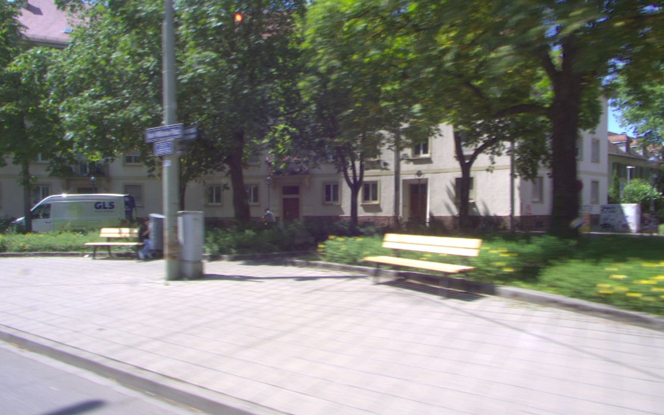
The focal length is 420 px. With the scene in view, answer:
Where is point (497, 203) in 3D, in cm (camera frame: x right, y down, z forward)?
(1046, -26, 2644)

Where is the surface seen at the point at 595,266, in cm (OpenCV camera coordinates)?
(381, 82, 599)

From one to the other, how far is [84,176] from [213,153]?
19.9m

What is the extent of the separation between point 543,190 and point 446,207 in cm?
625

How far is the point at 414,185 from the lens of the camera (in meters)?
30.1

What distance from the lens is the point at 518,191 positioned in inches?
1012

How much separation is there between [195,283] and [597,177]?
32.7 m

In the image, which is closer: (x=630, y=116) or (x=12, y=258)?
(x=12, y=258)

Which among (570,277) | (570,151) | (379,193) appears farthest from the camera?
(379,193)

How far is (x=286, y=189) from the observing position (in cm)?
3358

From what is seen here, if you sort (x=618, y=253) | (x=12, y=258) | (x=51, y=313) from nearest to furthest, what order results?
1. (x=51, y=313)
2. (x=618, y=253)
3. (x=12, y=258)

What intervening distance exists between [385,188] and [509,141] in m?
10.1

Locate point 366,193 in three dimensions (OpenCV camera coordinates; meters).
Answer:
(2.78, -1.04, 33.51)

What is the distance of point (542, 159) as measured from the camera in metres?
22.3

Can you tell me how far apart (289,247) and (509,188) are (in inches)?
724

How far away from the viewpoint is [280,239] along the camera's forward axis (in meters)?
12.4

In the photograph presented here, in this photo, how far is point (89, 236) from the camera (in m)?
14.2

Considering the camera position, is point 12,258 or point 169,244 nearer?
point 169,244

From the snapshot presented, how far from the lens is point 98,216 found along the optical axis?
22135mm

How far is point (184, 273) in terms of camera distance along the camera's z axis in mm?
8819

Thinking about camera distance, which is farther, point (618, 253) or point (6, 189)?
point (6, 189)

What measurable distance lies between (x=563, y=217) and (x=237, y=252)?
839 cm

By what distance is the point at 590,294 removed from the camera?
5305 mm
